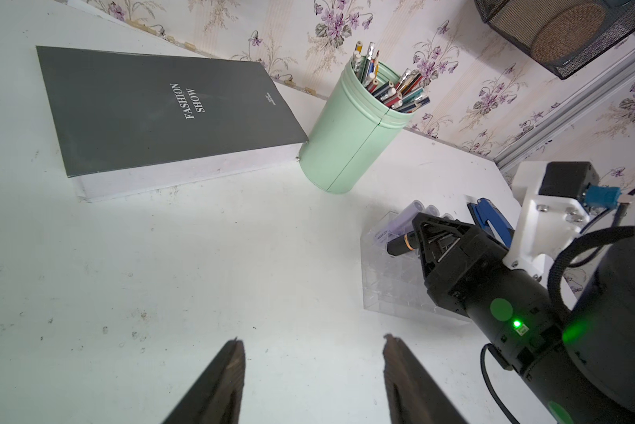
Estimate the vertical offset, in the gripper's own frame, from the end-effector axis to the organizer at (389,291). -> 0.179 m down
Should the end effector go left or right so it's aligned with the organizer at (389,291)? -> Right
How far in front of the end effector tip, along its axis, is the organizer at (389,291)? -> 0.208 m
